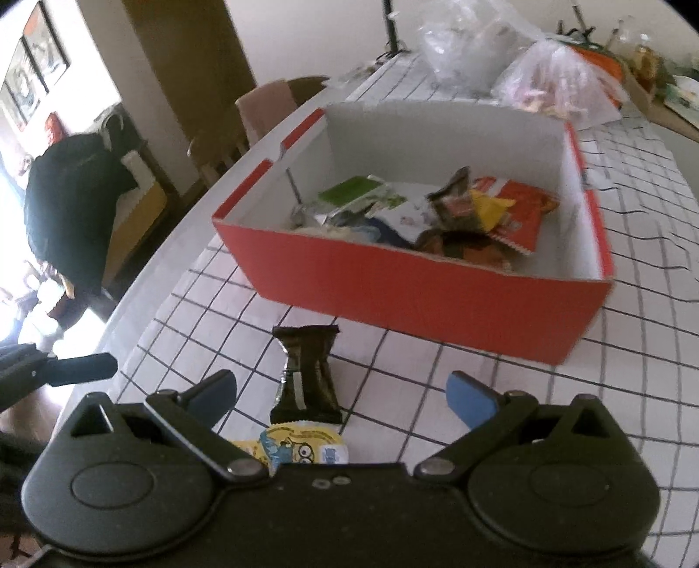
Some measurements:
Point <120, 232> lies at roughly 145.8 cm from the camera.
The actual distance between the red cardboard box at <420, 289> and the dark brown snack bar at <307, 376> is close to 10.1 cm.
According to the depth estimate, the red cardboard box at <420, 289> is 19.5 cm from the camera.
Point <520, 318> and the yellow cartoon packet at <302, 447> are 17.1 cm apart.
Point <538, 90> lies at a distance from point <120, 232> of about 188.4 cm.
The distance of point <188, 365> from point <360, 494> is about 29.1 cm.
